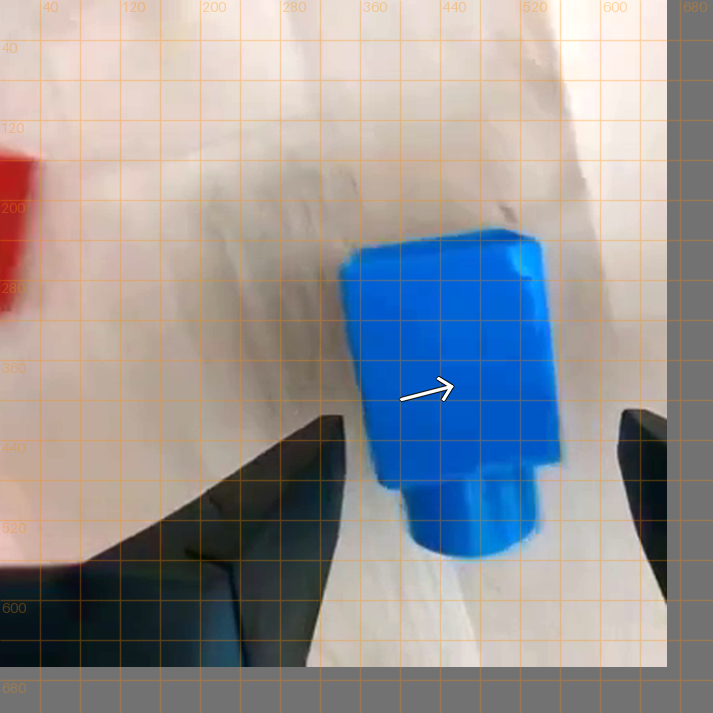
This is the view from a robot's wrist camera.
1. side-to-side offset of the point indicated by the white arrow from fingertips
Left: 0.6 centimetres.
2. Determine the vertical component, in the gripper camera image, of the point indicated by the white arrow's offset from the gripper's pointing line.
Up: 1.6 centimetres.
